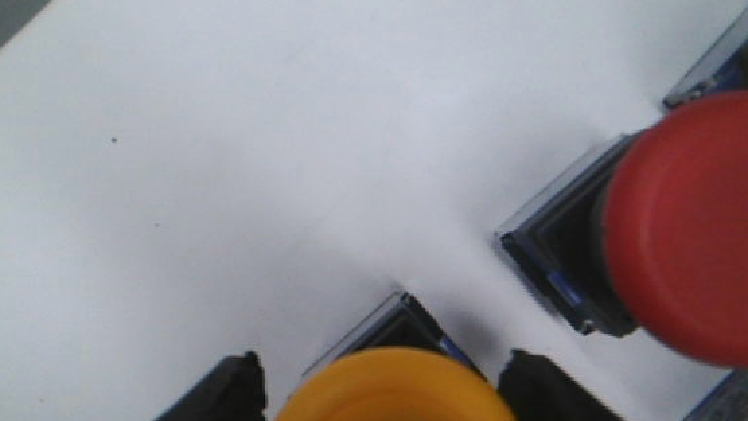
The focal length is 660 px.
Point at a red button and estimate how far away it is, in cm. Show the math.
Location: (709, 210)
Edges: (707, 98), (707, 361)
Span in pixels = 361 - 98 = 263 px
True span ≈ 3.6 cm
Distance = focal length × true span / span in pixels = 660 × 3.6 / 263 = 9.0 cm
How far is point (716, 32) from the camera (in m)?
0.164
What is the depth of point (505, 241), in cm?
15.2
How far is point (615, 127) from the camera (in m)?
0.164
